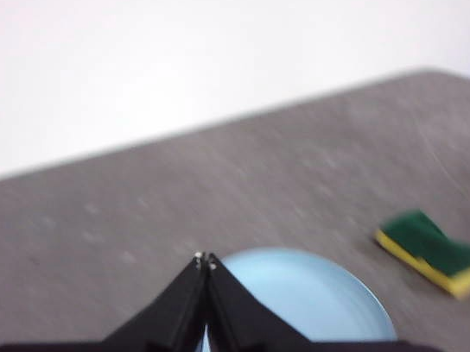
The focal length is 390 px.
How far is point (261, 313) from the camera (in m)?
0.09
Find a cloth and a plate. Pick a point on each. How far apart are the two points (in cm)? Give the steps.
Cloth: at (432, 252), depth ≈ 44.2 cm
Plate: at (311, 308), depth ≈ 42.2 cm
Gap in the image plane ≈ 15.2 cm
Depth gap = 44.2 − 42.2 = 2.0 cm
Total distance = √(gap in the image plane² + depth gap²) = √(15.2² + 2.0²) = 15.3 cm
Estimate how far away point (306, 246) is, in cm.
51.4
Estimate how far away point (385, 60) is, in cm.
100.1
